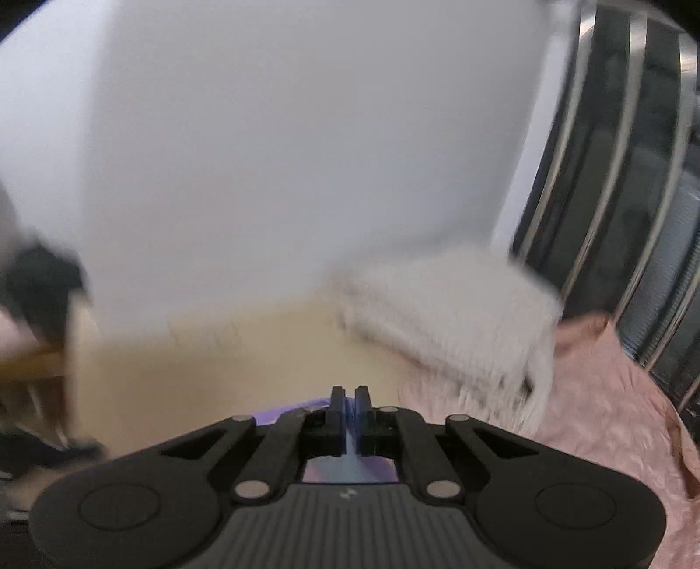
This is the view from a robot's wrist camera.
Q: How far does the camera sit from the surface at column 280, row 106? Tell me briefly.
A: The surface at column 280, row 106 lies at roughly 0.316 m from the camera.
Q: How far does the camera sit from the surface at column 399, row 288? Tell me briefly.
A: The surface at column 399, row 288 lies at roughly 0.412 m from the camera.
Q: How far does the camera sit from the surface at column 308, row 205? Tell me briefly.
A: The surface at column 308, row 205 lies at roughly 0.429 m from the camera.
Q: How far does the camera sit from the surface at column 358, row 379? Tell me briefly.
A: The surface at column 358, row 379 lies at roughly 0.358 m from the camera.
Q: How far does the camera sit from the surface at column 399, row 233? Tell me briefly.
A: The surface at column 399, row 233 lies at roughly 0.577 m from the camera.
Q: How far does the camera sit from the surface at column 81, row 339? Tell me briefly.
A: The surface at column 81, row 339 lies at roughly 0.280 m from the camera.
